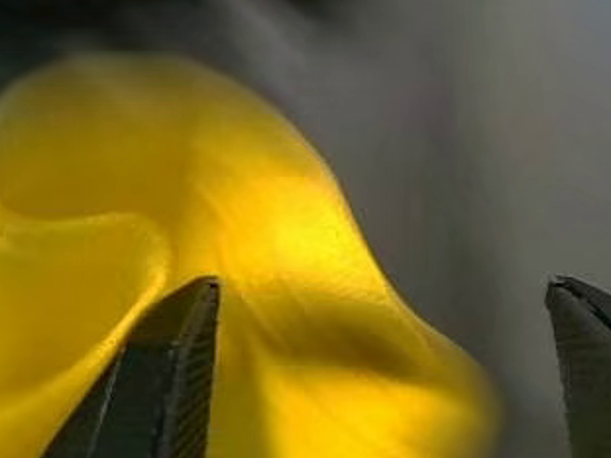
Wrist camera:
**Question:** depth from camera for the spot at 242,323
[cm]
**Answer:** 11.8 cm

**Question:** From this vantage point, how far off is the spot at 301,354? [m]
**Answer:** 0.116 m

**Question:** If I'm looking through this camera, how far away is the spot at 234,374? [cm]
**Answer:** 11.7 cm

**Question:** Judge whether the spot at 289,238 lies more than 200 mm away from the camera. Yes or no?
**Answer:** no

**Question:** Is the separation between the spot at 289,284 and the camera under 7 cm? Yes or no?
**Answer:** no

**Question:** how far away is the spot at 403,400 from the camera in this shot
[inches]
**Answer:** 4.5 in

